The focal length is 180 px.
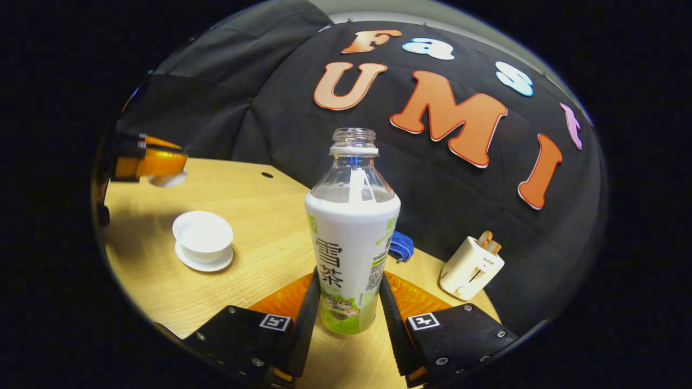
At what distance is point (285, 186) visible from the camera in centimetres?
57.2

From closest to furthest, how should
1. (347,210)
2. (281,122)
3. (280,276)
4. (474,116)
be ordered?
(347,210) < (280,276) < (474,116) < (281,122)

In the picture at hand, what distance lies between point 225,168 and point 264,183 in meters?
0.173

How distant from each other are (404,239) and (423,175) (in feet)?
0.688

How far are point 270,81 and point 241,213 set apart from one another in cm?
79.0

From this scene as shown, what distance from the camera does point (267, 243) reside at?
25.8cm

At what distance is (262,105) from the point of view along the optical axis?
656 millimetres

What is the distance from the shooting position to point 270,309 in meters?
0.077

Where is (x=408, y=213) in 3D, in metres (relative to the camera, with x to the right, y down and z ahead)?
(0.182, 0.048, 0.487)

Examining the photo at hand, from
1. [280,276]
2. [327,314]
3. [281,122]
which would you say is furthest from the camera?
[281,122]

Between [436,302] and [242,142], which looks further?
[242,142]

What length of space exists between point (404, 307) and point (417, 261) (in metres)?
0.385

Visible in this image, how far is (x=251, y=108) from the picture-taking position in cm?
66.6

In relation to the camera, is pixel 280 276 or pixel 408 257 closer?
pixel 280 276

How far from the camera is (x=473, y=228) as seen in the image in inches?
15.84

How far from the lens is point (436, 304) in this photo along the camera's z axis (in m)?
0.079

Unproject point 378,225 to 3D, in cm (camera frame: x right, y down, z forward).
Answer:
(1.5, 1.5, 8.4)

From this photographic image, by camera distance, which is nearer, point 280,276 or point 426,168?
point 280,276

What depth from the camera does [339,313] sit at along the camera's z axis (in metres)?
0.111

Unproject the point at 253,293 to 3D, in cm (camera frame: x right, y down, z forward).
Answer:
(-11.4, 13.0, 15.5)

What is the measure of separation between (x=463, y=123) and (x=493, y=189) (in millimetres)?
230

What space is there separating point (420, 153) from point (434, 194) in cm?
13.7

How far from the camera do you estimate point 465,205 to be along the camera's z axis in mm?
407
